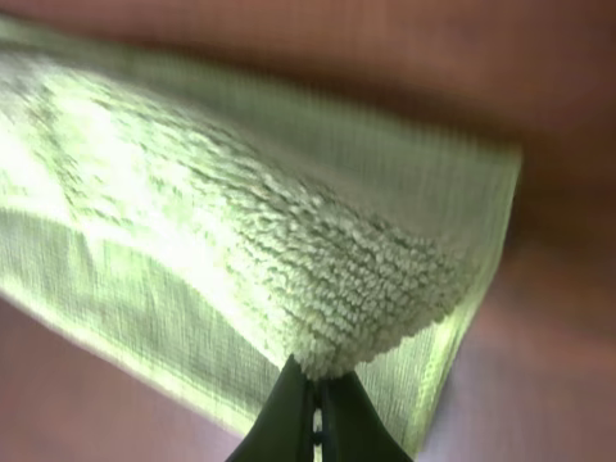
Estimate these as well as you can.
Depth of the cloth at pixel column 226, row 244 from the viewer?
13.3cm.
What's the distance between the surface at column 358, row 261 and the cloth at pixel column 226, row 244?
4.5cm.
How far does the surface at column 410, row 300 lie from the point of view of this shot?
11.1cm.
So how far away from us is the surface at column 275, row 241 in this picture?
12.0cm.
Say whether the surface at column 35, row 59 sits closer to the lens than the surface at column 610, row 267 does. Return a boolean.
False
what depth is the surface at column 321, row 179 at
13.1cm.
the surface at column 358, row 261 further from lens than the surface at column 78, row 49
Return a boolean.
False
